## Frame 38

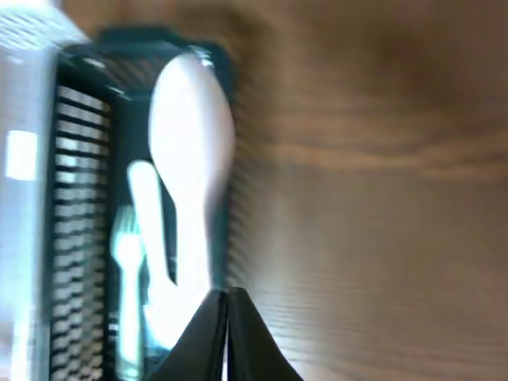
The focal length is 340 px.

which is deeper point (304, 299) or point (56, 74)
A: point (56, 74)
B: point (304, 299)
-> B: point (304, 299)
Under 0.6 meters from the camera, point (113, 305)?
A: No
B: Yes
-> B: Yes
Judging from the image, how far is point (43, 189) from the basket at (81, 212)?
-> 0.04 meters.
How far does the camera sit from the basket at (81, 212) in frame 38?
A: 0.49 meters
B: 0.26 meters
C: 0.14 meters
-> B: 0.26 meters
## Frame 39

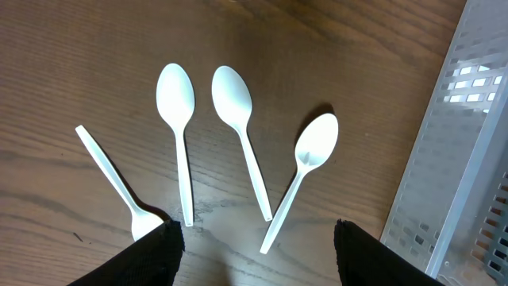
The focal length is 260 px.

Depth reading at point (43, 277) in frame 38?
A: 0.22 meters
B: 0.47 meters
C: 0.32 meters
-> A: 0.22 meters
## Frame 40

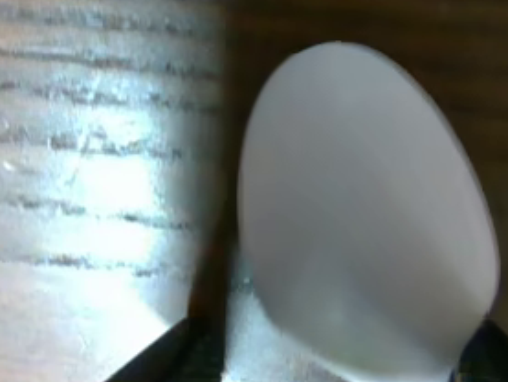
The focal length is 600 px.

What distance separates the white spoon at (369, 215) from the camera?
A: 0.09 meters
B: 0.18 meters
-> A: 0.09 meters
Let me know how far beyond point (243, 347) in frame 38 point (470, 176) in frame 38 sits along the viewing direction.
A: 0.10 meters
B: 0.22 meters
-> B: 0.22 meters
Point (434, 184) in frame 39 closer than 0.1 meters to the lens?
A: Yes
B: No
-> B: No
